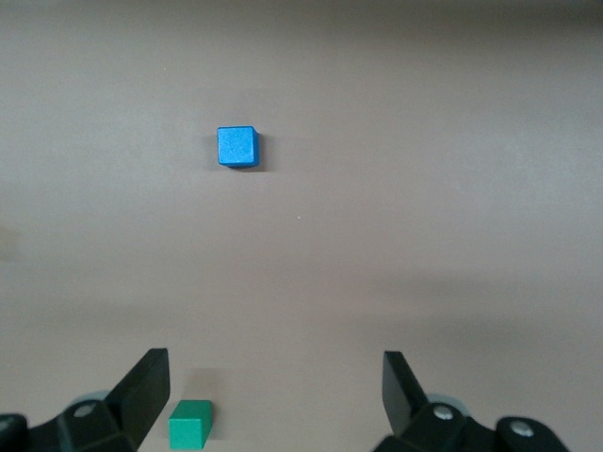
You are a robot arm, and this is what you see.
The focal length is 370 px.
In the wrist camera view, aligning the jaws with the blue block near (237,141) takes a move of 2.9 inches left and 5.3 inches up.
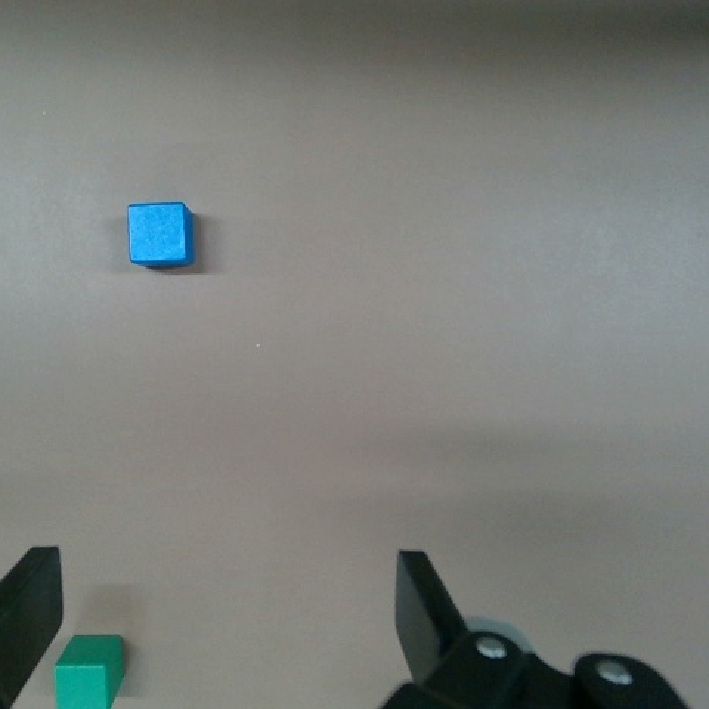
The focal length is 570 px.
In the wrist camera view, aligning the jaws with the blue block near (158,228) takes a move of 3.2 inches left and 5.1 inches up.
